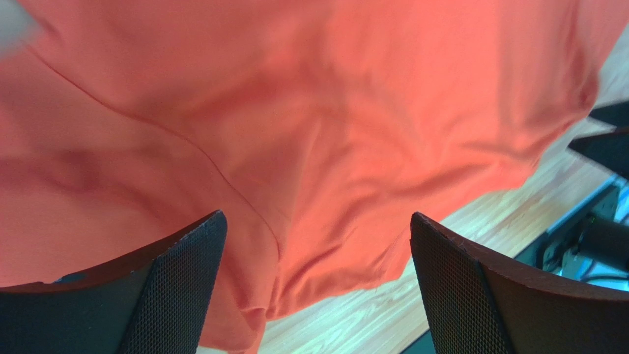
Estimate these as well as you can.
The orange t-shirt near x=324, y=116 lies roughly 7.7 cm from the fingertips.
